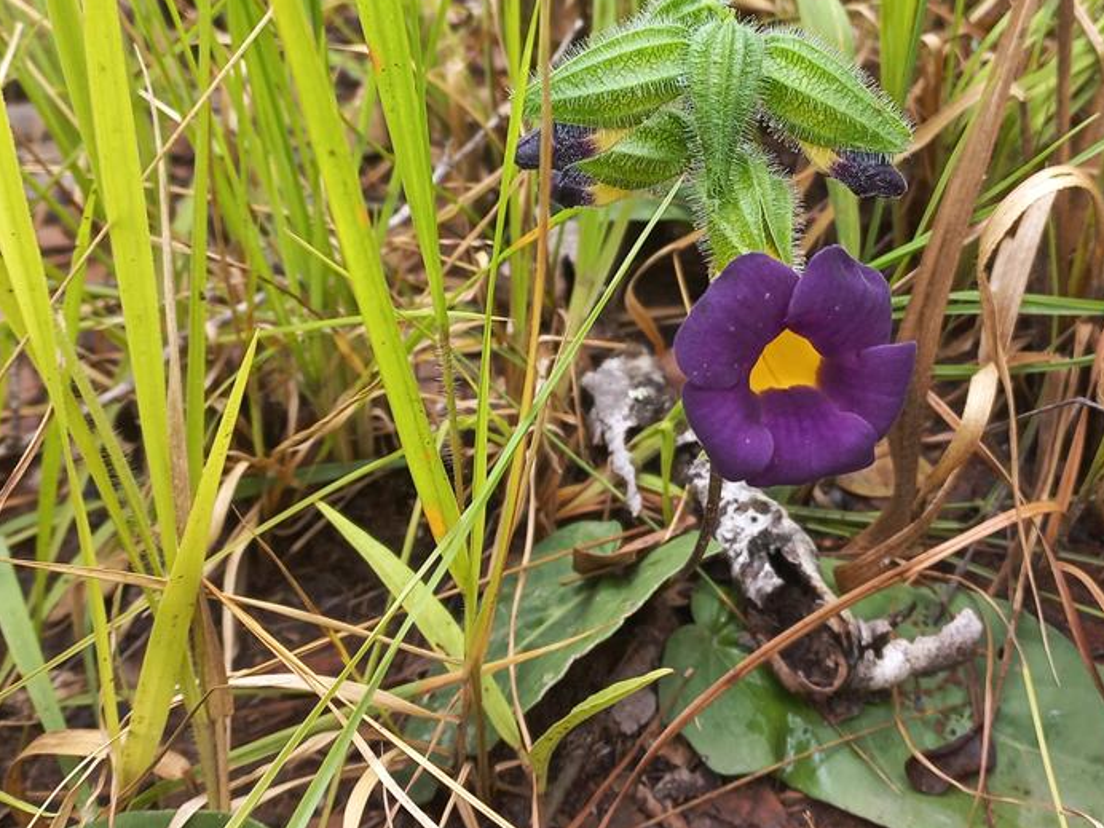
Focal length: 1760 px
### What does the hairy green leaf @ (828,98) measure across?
0.015 meters.

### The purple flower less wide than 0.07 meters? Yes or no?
Yes.

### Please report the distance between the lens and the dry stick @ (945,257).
0.300 meters.

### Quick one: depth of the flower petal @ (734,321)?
0.267 meters.

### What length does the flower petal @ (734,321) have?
0.023 meters.

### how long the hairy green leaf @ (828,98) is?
0.028 meters.

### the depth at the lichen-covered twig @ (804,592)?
0.315 meters.

